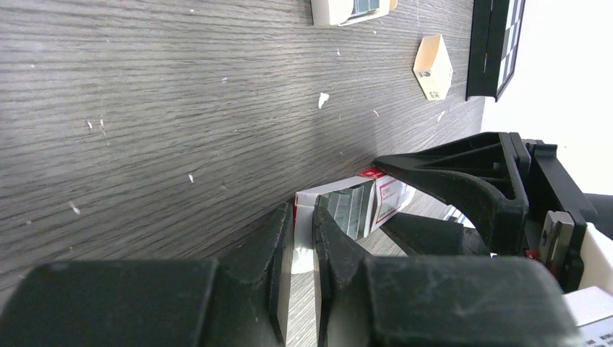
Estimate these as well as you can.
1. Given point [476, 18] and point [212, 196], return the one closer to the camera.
The closer one is point [212, 196].
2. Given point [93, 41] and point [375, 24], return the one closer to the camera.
The closer one is point [93, 41].
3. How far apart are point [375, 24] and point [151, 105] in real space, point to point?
Around 15.1 cm.
